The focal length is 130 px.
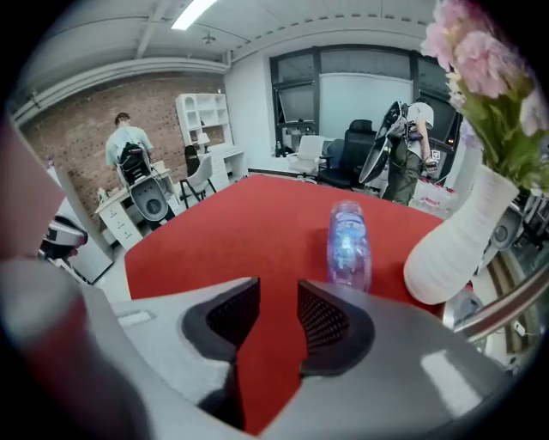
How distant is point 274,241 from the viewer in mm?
251

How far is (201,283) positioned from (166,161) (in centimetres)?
278.2

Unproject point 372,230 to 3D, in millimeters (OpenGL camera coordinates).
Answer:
(210, -29, -246)

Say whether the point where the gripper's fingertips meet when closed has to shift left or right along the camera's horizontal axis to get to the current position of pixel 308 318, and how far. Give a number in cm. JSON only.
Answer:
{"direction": "right", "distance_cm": 3.2}

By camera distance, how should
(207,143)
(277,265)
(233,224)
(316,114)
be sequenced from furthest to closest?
1. (207,143)
2. (316,114)
3. (233,224)
4. (277,265)

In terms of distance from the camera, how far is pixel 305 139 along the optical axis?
7.002ft

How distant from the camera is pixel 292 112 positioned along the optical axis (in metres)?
2.346

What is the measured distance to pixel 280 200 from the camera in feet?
1.240

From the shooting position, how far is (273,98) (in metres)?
2.178

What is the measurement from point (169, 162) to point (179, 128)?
2.248 ft

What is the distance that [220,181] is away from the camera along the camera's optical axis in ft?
7.716

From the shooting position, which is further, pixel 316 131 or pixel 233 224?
pixel 316 131

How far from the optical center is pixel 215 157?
6.923ft

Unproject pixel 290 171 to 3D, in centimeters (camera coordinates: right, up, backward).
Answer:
(29.3, 100.6, -273.9)

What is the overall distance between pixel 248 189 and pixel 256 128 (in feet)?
8.929

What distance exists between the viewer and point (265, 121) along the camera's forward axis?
2.317 metres

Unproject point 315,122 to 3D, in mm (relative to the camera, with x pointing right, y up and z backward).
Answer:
(750, 1862, -2162)

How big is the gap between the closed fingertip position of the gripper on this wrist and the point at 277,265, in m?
0.105

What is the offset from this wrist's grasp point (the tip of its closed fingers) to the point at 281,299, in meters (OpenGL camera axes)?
(0.014, -0.060, -0.055)

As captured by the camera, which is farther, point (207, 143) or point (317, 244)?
point (207, 143)

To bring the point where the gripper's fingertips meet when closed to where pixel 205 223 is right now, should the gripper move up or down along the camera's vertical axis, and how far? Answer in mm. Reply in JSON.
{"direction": "up", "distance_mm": 36}

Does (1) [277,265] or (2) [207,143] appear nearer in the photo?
(1) [277,265]

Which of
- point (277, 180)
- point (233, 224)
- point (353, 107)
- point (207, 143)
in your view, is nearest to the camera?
point (233, 224)

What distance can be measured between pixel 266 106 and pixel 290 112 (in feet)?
1.853

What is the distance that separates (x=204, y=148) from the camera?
6.672ft

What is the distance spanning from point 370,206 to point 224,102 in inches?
129.91

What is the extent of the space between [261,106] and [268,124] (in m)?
0.405
